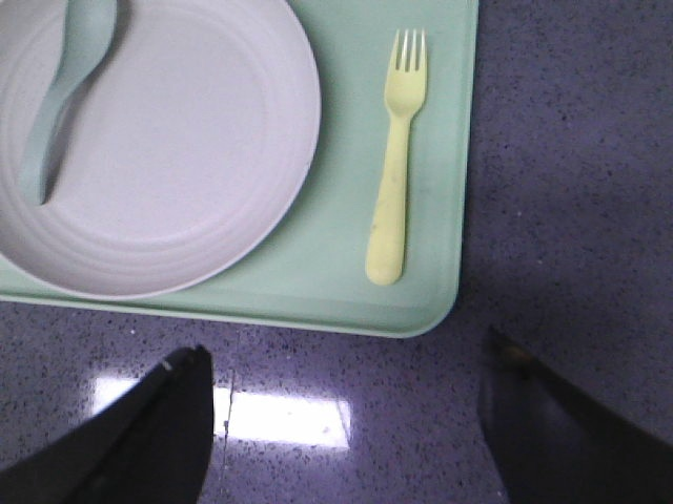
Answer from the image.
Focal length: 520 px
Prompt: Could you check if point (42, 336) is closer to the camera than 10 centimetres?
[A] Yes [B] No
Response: [B] No

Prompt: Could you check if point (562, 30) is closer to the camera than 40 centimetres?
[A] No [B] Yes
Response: [B] Yes

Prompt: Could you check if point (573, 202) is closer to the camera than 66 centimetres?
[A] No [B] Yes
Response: [B] Yes

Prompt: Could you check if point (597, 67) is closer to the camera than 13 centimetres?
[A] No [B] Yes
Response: [A] No

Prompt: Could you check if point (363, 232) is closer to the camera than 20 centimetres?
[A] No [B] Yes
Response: [A] No

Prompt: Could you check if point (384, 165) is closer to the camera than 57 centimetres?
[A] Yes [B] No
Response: [A] Yes

